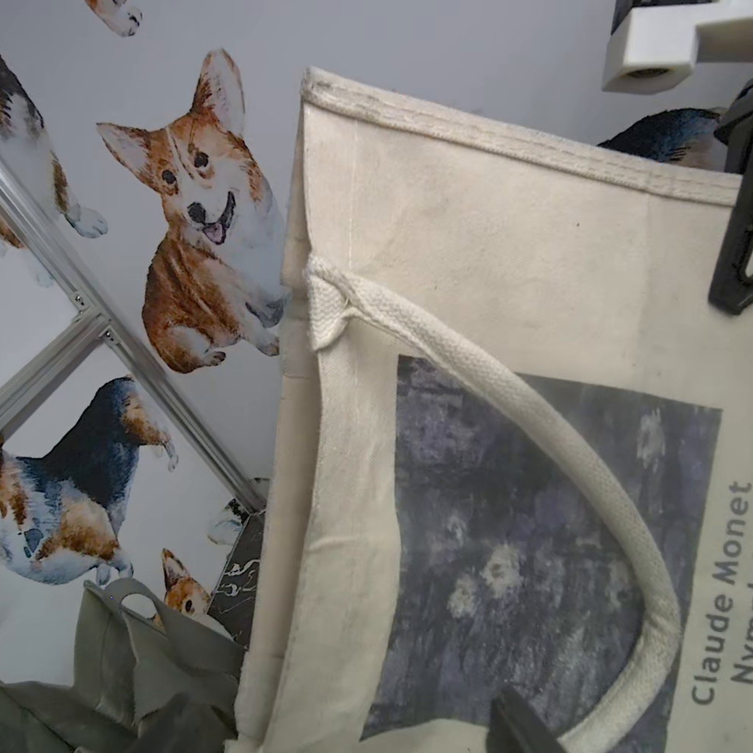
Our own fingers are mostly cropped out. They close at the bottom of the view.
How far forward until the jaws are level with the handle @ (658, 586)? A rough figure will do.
120 mm
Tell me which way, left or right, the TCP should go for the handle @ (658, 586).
Right
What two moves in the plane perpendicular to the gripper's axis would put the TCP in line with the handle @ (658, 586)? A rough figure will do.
Right 146 mm / down 80 mm
